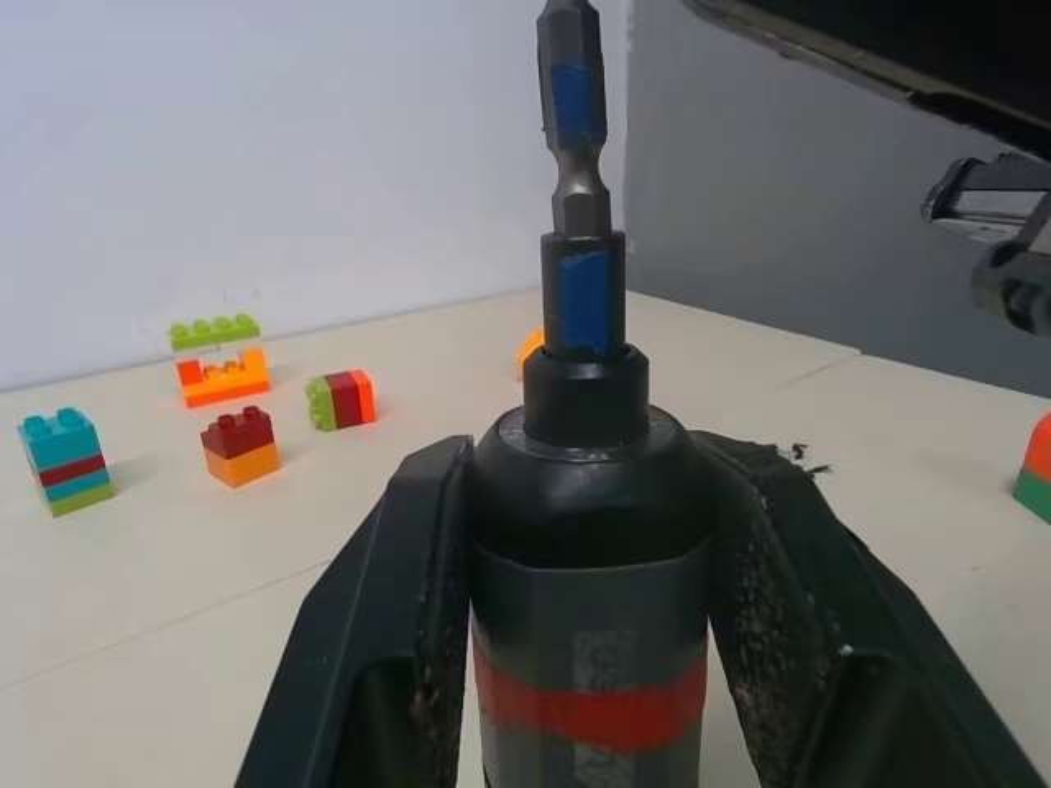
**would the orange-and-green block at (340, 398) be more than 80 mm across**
No

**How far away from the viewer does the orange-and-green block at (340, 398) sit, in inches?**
17.3 in

